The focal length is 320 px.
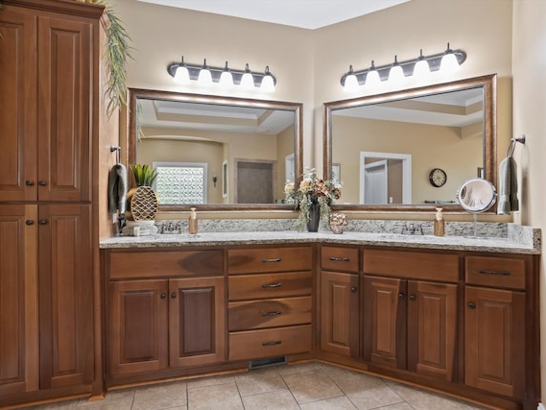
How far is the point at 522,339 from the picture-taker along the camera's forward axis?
1.82 meters

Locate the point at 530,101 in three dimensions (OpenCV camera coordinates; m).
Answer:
(1.56, -0.63, 2.00)

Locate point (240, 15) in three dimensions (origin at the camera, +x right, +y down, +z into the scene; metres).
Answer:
(-0.28, -1.63, 2.80)

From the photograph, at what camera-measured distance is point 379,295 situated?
2.19m

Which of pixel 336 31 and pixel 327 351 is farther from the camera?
pixel 336 31

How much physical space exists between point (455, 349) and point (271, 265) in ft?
4.07

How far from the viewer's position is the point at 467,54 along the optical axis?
2442mm

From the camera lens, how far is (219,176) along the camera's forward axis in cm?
274

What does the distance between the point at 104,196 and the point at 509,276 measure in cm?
250

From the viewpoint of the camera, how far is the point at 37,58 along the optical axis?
183 centimetres

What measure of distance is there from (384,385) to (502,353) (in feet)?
2.35

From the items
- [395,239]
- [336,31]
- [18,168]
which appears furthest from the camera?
[336,31]

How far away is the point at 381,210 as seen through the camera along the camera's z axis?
2729 millimetres

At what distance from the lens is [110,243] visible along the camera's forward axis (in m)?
1.98

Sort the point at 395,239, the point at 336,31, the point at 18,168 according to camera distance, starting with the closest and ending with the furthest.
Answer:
1. the point at 18,168
2. the point at 395,239
3. the point at 336,31

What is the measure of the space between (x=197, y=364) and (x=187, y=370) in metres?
0.09

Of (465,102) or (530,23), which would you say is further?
(465,102)

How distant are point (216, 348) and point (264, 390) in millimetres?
407

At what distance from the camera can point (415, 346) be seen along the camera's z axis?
6.85 ft

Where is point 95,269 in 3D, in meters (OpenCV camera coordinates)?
(-1.08, 0.39, 1.95)

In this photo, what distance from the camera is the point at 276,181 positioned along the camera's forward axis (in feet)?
9.53

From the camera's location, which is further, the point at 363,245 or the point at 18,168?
the point at 363,245

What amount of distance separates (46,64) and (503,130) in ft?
9.83
